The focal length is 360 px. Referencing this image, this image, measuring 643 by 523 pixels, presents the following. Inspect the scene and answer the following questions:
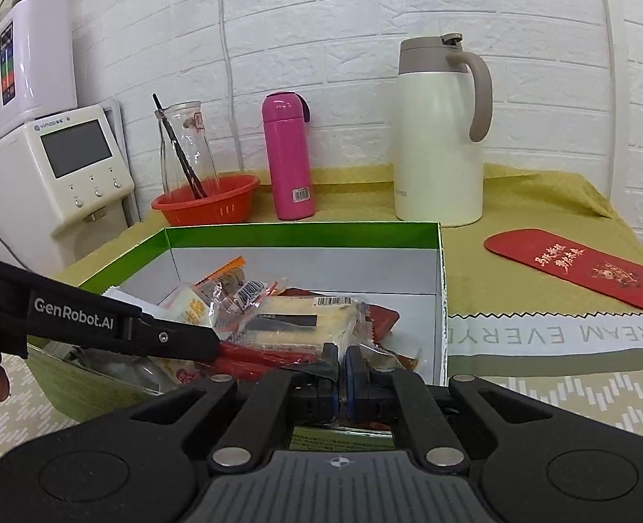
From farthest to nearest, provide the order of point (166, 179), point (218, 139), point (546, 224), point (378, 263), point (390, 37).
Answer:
1. point (218, 139)
2. point (166, 179)
3. point (390, 37)
4. point (546, 224)
5. point (378, 263)

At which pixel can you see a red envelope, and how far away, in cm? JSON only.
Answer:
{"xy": [578, 267], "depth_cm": 31.6}

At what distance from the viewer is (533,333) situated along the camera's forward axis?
0.795 ft

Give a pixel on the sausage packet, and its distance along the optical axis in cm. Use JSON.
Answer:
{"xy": [262, 358], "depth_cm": 16.8}

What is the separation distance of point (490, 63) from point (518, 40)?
66 mm

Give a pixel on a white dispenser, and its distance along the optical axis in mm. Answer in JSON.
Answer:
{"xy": [47, 175], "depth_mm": 525}

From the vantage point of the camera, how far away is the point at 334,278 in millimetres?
330

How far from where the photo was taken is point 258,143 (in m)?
0.634

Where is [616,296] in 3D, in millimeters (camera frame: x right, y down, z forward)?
(274, 32, 255)

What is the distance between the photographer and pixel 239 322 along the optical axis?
222 mm

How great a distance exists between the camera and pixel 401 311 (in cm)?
29.7

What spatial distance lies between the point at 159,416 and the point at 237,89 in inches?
25.27

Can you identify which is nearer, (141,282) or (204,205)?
(141,282)

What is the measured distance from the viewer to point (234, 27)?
546mm

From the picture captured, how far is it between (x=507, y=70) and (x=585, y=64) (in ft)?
0.475

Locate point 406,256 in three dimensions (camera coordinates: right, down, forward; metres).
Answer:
(0.072, -0.005, 0.302)

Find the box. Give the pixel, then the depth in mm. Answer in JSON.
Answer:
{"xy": [301, 233], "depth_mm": 323}

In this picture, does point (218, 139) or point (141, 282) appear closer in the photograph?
point (141, 282)

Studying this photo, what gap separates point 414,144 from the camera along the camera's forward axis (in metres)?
0.454

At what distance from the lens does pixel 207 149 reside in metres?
0.550

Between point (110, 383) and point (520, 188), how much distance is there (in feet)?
1.898
